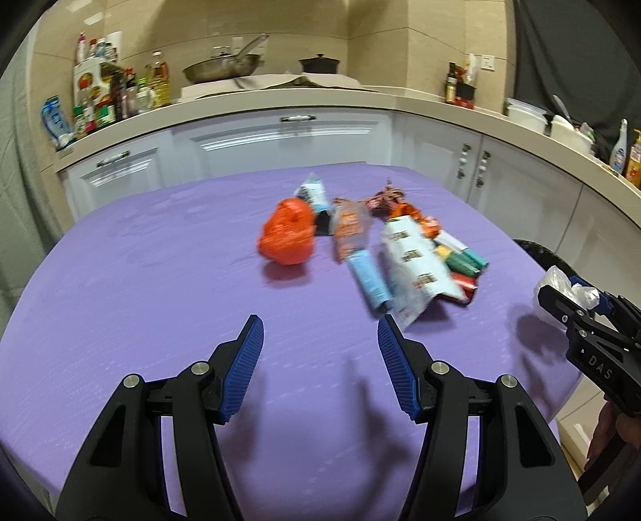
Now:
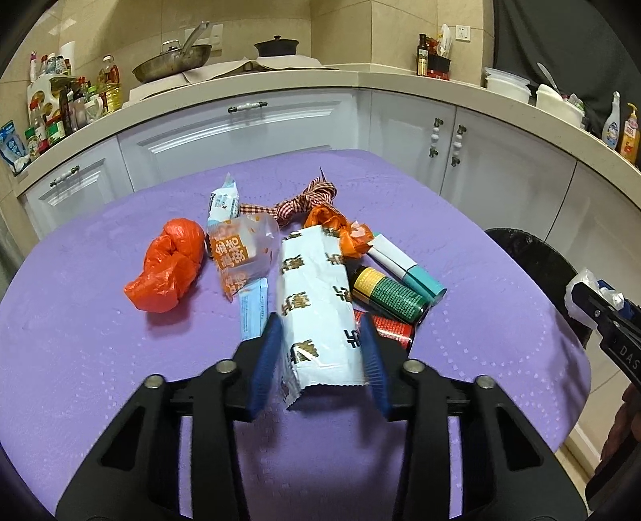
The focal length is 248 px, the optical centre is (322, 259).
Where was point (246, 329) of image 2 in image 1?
[368, 277]
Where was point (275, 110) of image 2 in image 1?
[321, 124]
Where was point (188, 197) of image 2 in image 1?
[267, 189]
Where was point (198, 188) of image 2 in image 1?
[277, 182]
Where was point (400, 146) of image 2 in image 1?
[430, 167]
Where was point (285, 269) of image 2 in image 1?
[397, 238]
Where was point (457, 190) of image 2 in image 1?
[479, 208]
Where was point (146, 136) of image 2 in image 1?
[200, 133]
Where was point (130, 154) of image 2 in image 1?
[182, 147]
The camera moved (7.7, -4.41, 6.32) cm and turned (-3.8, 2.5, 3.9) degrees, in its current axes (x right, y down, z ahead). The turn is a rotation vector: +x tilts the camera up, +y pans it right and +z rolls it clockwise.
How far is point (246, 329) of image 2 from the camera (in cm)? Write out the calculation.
In image 1: (368, 277)
Lens distortion: small
With the camera's turn undone = (368, 277) rotated by (3.8, -2.5, -3.9) degrees = (357, 258)
Disparity in x = 357 - 246 = 111 px
Pixels from centre = 357 - 322 = 35 px
Depth = (focal length * move right - pixels from centre * move ahead) / disparity = (248 * 7.7 - 35 * 6.32) / 111 = (1909.6 - 221.2) / 111 = 1688.4 / 111 = 15.2 cm
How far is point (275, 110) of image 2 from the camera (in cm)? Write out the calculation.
In image 1: (321, 124)
Lens distortion: too large to triangulate
Depth ≈ 66.0 cm
